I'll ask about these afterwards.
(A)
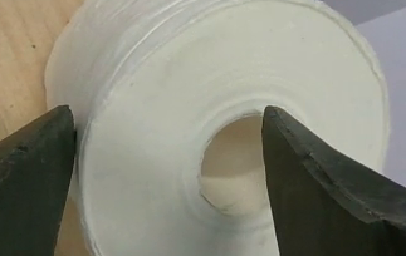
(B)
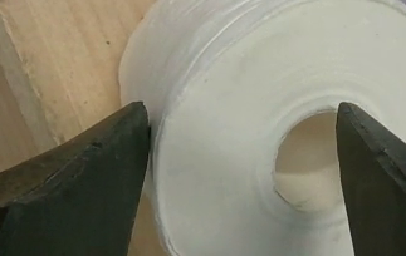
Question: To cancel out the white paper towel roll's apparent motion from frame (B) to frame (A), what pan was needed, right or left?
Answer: Left

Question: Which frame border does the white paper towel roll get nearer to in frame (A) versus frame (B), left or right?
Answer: Left

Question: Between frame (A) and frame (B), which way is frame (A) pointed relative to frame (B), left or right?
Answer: Right

